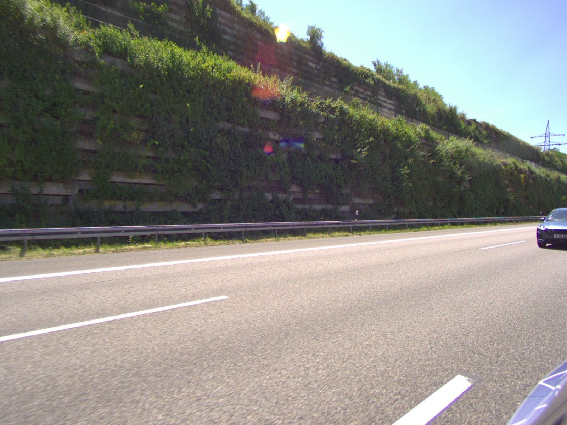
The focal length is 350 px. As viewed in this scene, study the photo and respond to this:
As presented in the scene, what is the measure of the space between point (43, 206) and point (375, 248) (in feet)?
40.8

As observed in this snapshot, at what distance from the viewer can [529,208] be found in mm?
56202

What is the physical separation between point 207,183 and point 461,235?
14.3m

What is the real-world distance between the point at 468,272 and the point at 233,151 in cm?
1330

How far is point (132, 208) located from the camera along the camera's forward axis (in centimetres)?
1510

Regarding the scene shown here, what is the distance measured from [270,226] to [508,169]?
49.3m

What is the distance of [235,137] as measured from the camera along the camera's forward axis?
20.2 m

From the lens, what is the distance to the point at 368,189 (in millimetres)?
28875

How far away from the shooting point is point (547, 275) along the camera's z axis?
8.37 metres

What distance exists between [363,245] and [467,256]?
12.5 ft

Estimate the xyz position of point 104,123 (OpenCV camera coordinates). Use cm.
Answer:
(-746, -355, 1430)

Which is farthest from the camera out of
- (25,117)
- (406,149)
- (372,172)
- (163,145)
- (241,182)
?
(406,149)

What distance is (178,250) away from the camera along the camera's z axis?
38.4ft

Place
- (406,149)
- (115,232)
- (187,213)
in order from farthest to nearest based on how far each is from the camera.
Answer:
1. (406,149)
2. (187,213)
3. (115,232)

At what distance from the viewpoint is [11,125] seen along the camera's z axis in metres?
11.7

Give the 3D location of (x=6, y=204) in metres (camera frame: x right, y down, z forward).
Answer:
(-9.72, -0.25, 11.90)

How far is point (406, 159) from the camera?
31.7 meters

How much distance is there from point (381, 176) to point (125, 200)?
19.5 meters

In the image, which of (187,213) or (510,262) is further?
(187,213)

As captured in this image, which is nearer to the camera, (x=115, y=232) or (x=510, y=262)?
(x=510, y=262)

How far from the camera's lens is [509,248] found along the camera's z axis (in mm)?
13656

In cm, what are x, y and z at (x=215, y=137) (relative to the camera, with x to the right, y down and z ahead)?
(-355, -375, 1813)

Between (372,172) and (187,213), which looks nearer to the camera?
(187,213)
